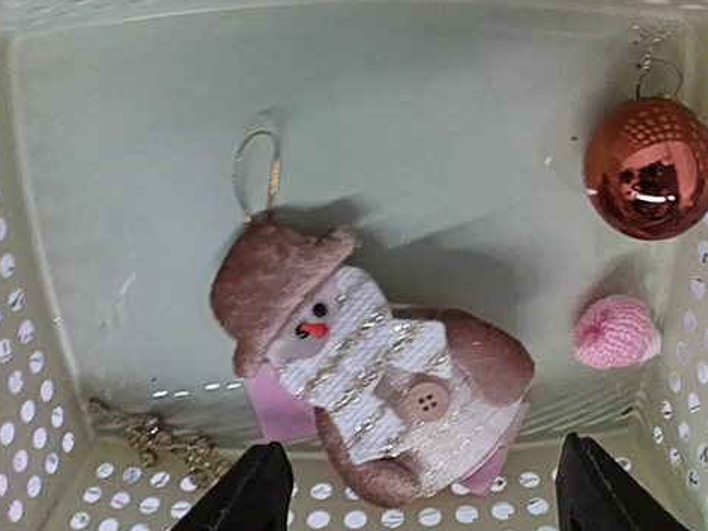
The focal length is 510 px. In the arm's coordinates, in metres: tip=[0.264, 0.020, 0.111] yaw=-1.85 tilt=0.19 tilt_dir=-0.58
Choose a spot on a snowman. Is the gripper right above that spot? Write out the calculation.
Snowman: at (367, 367)
Spot straight below the gripper: (402, 274)
Gap right in the picture ~ -0.015 m
Gap up in the picture ~ -0.022 m
Picture right, in the arm's axes = (cos(yaw), sin(yaw)) = (cos(-1.85), sin(-1.85)) = (-0.276, -0.961)
Picture up, in the arm's axes = (-sin(yaw), cos(yaw)) = (0.961, -0.276)
Move = gap right * picture right + gap up * picture up = -0.015 * (-0.276, -0.961) + (-0.022) * (0.961, -0.276) = (-0.017, 0.020) m
New position = tip + move = (0.264, 0.020) + (-0.017, 0.020) = (0.247, 0.040) m
Distance to move = sqrt((-0.017)**2 + 0.020**2) = 0.026 m
Lined up (within 0.02 m)? 0.026 >= 0.02, so no
